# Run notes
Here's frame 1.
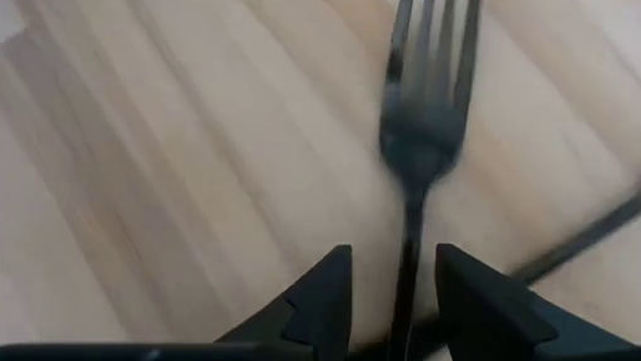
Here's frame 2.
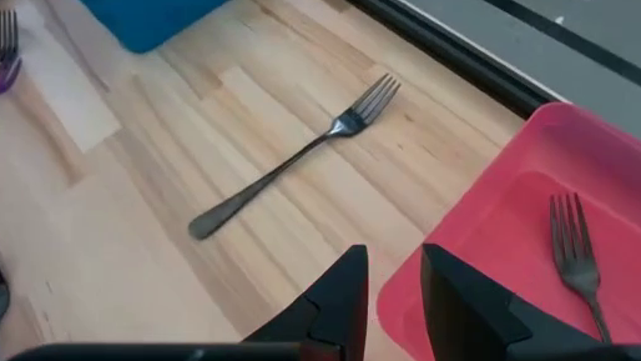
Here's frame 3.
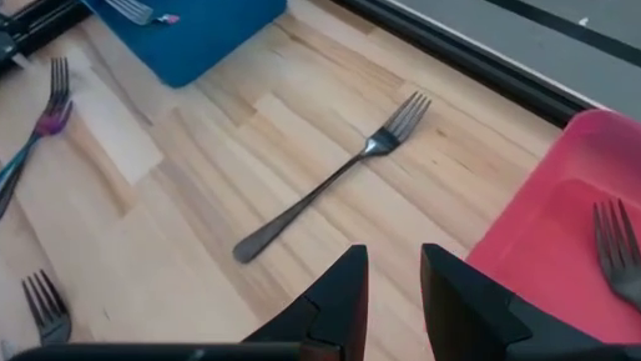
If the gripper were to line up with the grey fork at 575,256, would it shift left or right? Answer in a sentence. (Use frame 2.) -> To bring the tool in line with the grey fork at 575,256, nudge it right.
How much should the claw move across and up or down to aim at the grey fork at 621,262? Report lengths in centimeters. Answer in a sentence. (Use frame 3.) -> To line the gripper up with the grey fork at 621,262, it should move 16.2 centimeters right and 8.2 centimeters down.
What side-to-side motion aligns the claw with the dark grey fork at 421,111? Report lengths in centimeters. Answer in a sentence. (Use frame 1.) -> The left-right offset of the dark grey fork at 421,111 with respect to the end effector is 0.7 centimeters right.
